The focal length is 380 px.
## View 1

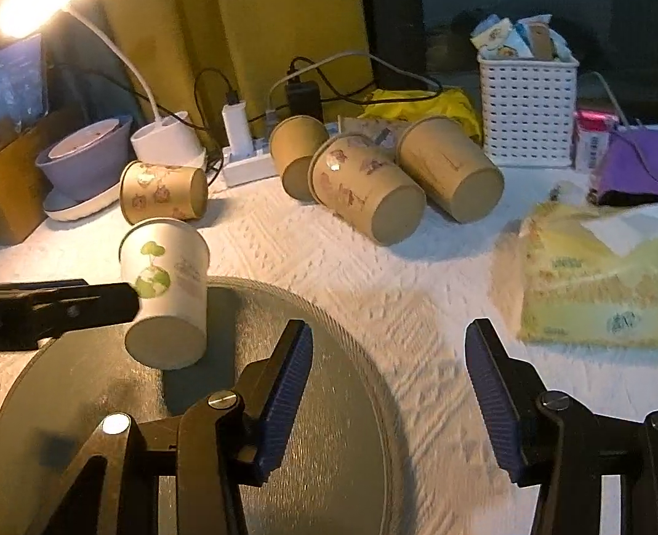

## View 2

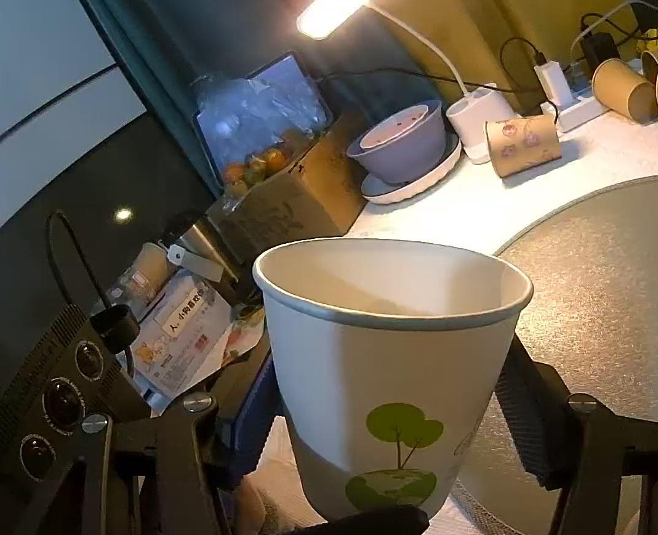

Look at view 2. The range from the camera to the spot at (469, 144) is 50.9 centimetres.
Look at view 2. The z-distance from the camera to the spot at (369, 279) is 12.8 centimetres.
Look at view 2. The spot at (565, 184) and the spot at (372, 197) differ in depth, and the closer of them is the spot at (565, 184).
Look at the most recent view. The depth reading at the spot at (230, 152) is 65.0 centimetres.
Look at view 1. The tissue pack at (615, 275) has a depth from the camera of 15.1 centimetres.
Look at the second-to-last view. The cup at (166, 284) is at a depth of 20.7 centimetres.
